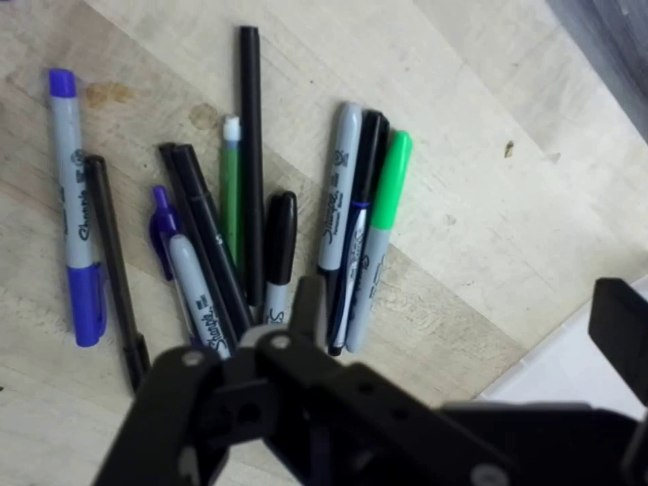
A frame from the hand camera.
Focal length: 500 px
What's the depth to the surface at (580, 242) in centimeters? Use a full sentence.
Measured from the camera, the surface at (580, 242) is 28.9 centimeters away.
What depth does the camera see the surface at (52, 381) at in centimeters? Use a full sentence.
From the lens, the surface at (52, 381) is about 28.8 centimeters away.
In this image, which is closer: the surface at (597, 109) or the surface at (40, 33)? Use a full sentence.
Between the surface at (40, 33) and the surface at (597, 109), the nearer to the camera turns out to be the surface at (40, 33).
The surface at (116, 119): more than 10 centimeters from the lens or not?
Yep
